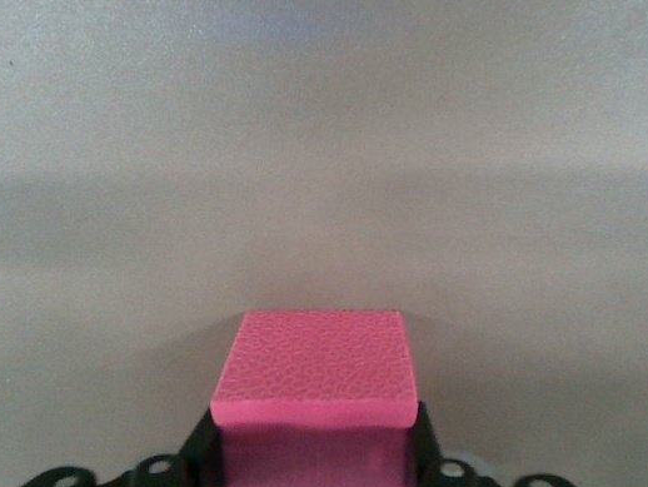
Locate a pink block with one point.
(x=317, y=432)
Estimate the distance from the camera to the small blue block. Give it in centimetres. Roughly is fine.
No small blue block in view, so I can't say.
